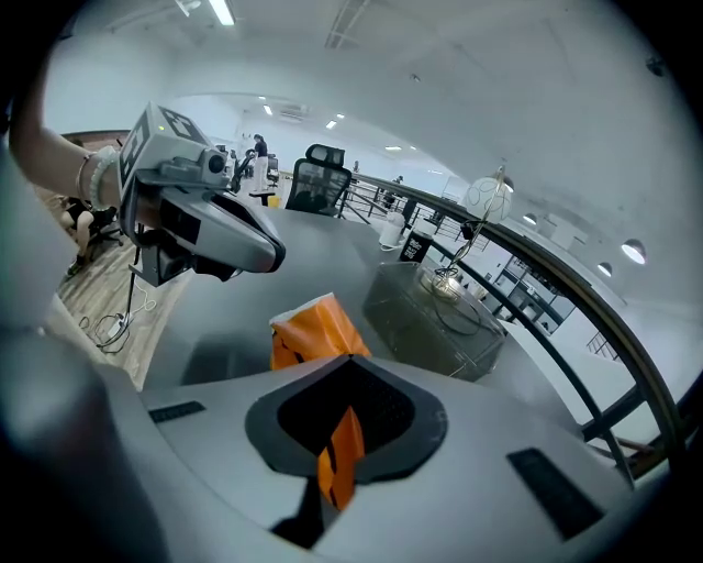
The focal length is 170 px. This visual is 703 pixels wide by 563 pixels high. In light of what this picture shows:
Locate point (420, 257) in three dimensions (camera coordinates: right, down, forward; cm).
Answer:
(22.9, -7.0, 54.8)

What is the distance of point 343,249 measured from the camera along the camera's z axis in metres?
0.512

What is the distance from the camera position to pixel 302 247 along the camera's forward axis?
44.5 centimetres

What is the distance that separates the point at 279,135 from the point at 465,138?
4.689 m

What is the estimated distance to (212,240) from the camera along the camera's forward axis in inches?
3.47

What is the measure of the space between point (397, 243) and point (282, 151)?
16.874ft

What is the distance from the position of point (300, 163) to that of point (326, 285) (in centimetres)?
134.6

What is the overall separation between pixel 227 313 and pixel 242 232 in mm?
179

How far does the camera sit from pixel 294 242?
0.458 m

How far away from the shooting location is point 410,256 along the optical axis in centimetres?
55.0

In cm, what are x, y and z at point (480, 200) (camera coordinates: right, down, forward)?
(32.7, -20.0, 34.5)

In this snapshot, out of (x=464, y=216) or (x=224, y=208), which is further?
(x=464, y=216)

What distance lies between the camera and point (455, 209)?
0.682 meters

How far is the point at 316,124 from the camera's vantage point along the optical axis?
350.7 cm

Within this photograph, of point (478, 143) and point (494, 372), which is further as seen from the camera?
point (478, 143)

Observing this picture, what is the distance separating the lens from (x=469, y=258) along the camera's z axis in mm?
5187

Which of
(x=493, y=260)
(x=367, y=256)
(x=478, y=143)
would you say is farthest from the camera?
(x=493, y=260)
